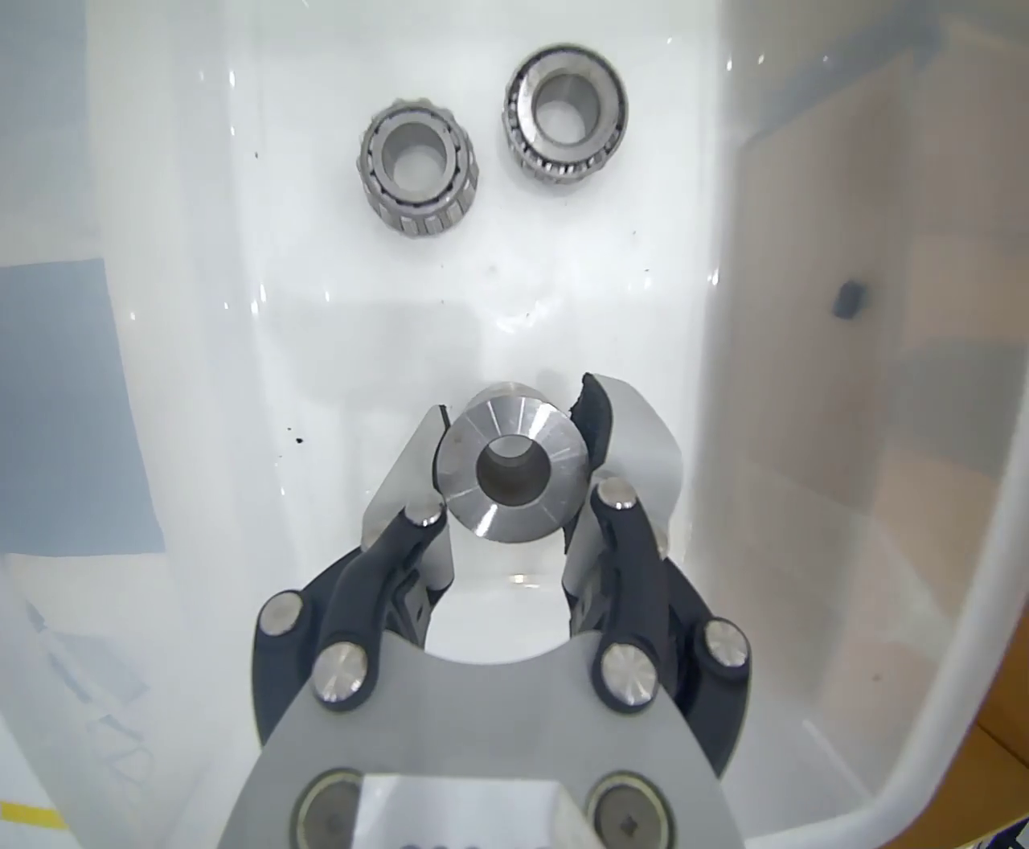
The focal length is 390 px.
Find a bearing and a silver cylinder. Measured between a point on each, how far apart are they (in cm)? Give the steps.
Bearing: pixel (573, 75), depth ≈ 11.1 cm
Silver cylinder: pixel (519, 494), depth ≈ 10.4 cm
Gap in the image plane ≈ 12.5 cm
Depth gap = 11.1 - 10.4 = 0.7 cm
Distance = √(gap in the image plane² + depth gap²) = √(12.5² + 0.7²) = 12.5 cm
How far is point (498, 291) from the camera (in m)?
0.14
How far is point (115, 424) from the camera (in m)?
0.14
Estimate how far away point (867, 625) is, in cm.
9.2
